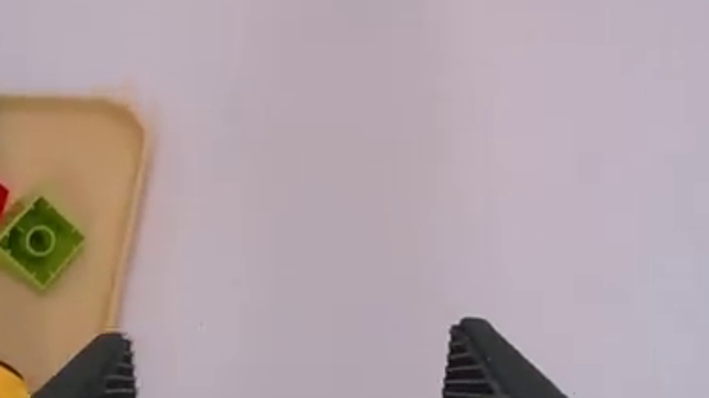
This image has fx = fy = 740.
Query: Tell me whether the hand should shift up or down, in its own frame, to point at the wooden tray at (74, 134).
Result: Down
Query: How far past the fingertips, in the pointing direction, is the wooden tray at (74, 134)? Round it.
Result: ~28 centimetres
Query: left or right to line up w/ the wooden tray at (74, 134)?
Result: Left
